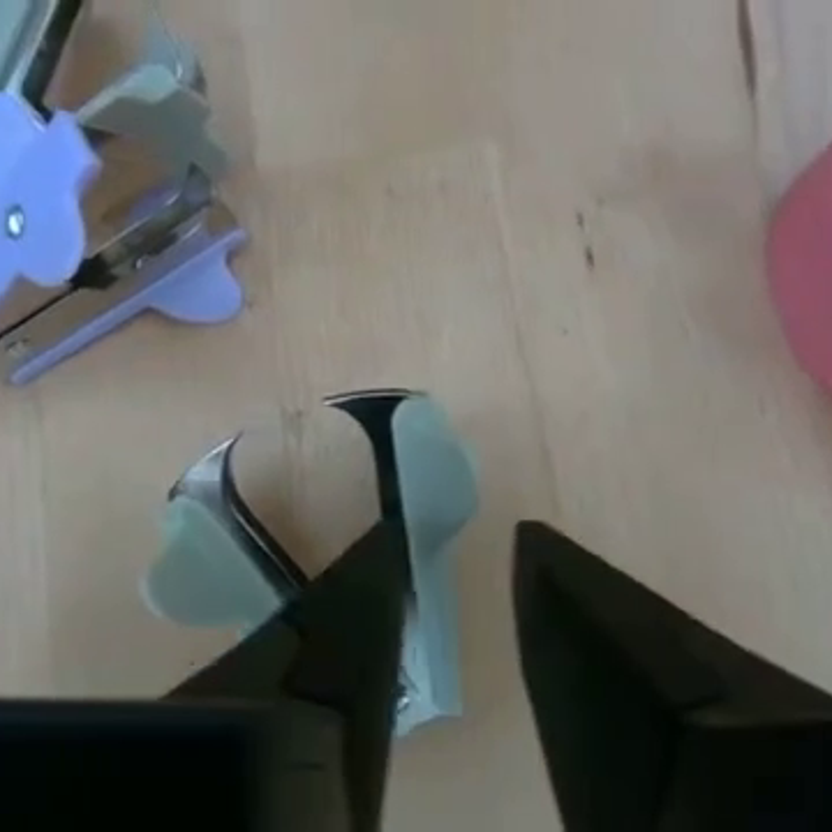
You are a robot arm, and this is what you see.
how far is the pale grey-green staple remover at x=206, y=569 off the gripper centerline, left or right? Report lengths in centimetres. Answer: It's 4 cm to the left.
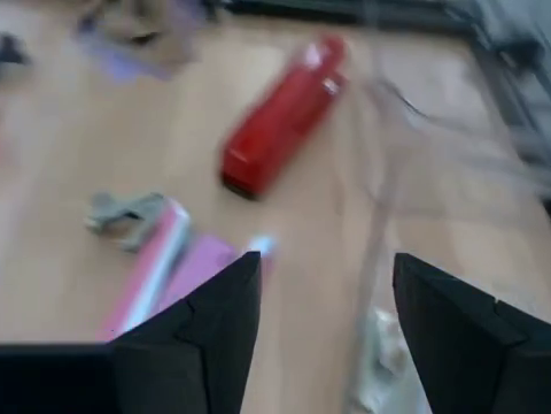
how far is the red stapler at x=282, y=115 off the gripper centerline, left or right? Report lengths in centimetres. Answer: It's 2 cm to the left.
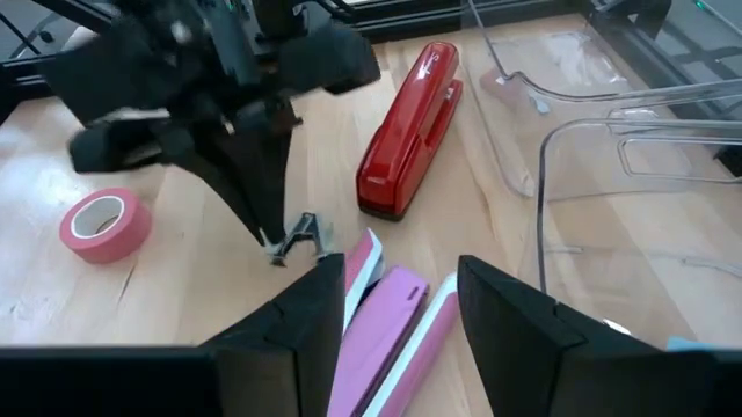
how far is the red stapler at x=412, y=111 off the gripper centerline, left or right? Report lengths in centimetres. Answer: It's 2 cm to the right.
